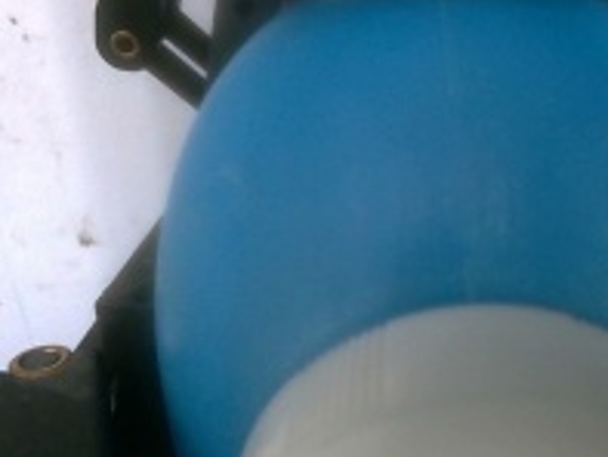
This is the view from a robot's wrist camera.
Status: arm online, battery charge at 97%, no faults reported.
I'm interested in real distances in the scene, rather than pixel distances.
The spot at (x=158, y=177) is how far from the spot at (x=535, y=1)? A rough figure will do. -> 24 cm
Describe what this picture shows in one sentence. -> A close-up of a rounded blue object with a whitish top, next to black parts with brass-coloured rings, over a pale, slightly marked surface.
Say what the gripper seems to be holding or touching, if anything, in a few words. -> A rounded blue object with a whitish top
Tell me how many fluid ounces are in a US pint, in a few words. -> 16 US fluid ounces
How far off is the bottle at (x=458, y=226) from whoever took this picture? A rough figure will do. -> 7 cm
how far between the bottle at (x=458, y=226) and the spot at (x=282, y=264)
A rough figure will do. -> 2 cm
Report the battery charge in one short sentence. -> The battery charge is at 97%.
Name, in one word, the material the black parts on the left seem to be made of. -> Plastic
